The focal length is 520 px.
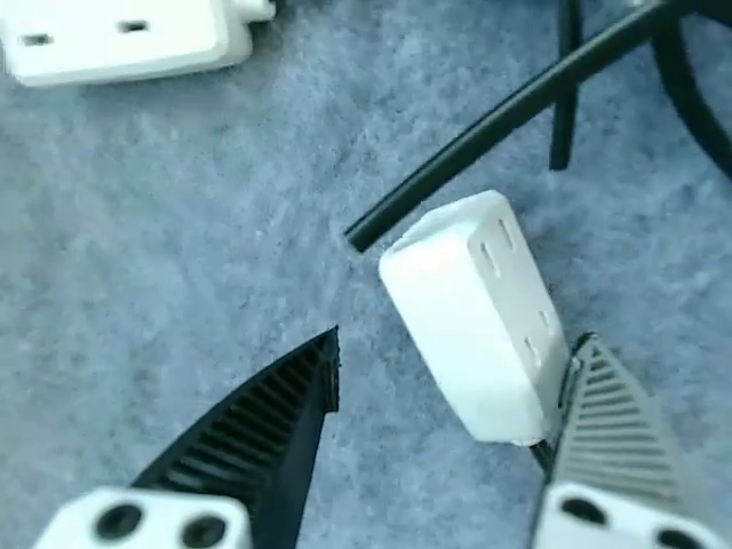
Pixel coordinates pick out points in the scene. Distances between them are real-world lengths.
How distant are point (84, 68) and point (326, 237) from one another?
6.5 centimetres

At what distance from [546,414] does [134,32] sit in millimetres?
116

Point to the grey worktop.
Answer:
[173, 229]

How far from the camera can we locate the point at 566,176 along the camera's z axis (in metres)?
0.119

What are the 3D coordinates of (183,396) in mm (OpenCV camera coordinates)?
(-55, 37, 155)

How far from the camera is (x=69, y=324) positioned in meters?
0.154

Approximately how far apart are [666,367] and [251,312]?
10.8cm

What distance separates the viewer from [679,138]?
0.113m

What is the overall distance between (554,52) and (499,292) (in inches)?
2.15

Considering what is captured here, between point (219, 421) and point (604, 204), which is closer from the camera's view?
point (219, 421)

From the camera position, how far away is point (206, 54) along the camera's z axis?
0.350 feet

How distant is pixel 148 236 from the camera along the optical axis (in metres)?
0.141

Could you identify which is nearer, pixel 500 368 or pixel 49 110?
pixel 500 368

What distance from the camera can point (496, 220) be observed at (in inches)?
4.18

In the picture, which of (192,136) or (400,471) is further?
(400,471)

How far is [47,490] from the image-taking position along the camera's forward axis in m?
0.176

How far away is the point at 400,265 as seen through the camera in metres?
0.104

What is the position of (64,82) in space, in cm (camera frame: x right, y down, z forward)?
(-6.8, -4.3, 11.6)

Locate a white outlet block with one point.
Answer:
(475, 310)
